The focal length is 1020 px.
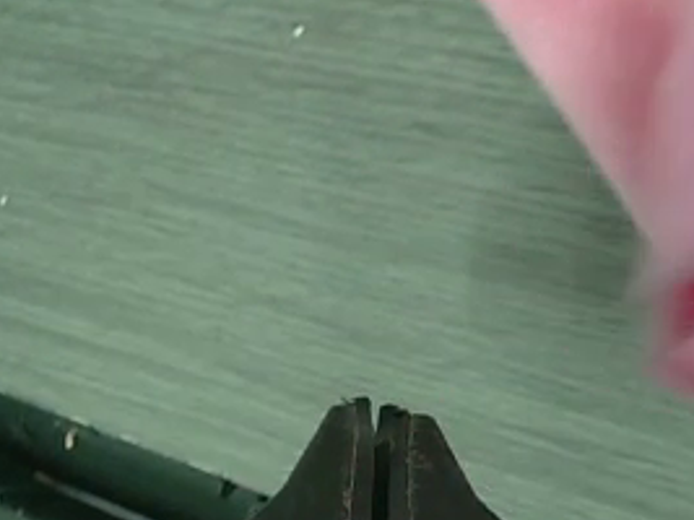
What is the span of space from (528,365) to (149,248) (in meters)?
0.085

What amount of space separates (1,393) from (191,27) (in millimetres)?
142

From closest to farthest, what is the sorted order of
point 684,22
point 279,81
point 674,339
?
point 684,22
point 674,339
point 279,81

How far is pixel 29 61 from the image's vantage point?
8.32 inches

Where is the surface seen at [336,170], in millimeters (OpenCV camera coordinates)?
(-2, -16, 184)

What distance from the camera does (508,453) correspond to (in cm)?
19.1

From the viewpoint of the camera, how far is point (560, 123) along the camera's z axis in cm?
15.8

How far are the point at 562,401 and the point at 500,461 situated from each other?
0.021 metres

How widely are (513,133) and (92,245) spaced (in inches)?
4.12

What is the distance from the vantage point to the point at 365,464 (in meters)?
0.112

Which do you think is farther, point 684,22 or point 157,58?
point 157,58

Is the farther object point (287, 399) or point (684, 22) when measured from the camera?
point (287, 399)

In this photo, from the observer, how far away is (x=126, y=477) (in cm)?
27.2

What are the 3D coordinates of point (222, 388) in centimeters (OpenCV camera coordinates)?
(-2.7, 2.8, 22.4)

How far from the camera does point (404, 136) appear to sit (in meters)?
0.173

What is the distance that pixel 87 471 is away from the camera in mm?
281

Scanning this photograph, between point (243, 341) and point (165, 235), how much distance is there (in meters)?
0.027

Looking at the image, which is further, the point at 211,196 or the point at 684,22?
the point at 211,196

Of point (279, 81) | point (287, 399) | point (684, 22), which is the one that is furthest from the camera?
point (287, 399)

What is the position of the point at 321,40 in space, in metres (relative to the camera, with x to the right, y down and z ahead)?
(-0.004, -0.037, 0.174)

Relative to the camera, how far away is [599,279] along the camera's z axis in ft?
0.543

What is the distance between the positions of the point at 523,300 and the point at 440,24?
1.91 inches

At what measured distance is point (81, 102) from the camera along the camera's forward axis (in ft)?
0.686
